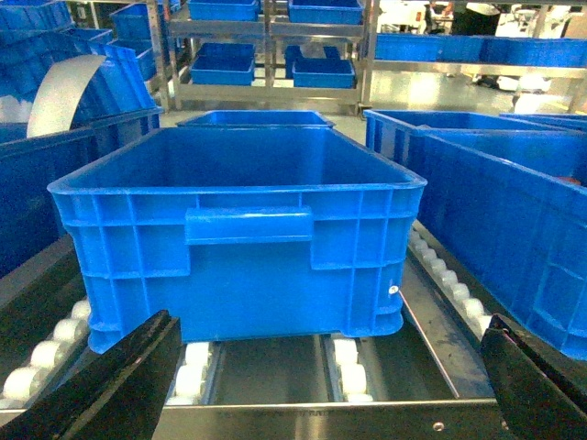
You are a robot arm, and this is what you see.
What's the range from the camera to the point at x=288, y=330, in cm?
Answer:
36.9 centimeters
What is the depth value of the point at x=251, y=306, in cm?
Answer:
34.9 centimeters
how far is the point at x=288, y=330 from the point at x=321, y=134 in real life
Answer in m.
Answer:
0.442 meters
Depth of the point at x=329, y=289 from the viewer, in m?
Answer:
0.351 meters
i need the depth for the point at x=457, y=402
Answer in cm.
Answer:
28.1 centimeters
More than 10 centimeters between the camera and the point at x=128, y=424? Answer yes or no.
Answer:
no
